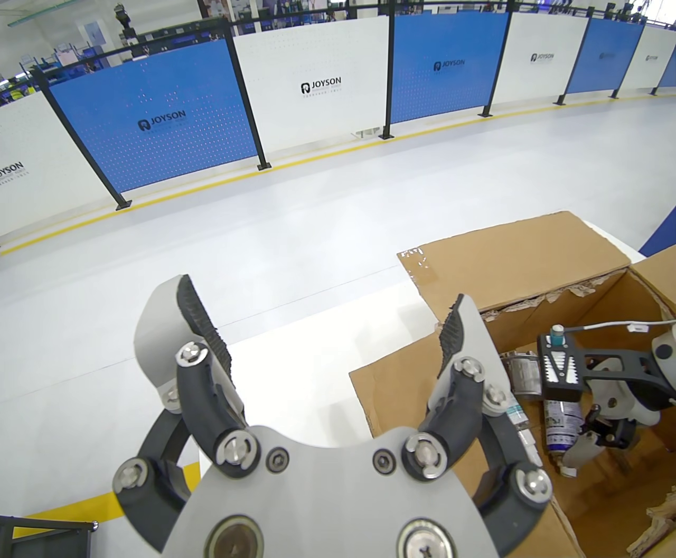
estimated depth of the surface at [120, 230] - 2.15 meters
nearest to cam (the surface at [514, 107]|the surface at [346, 342]) - the surface at [346, 342]
closer: the surface at [382, 236] or the surface at [252, 219] - the surface at [382, 236]
the surface at [313, 133] distance from lens - 2.61 meters
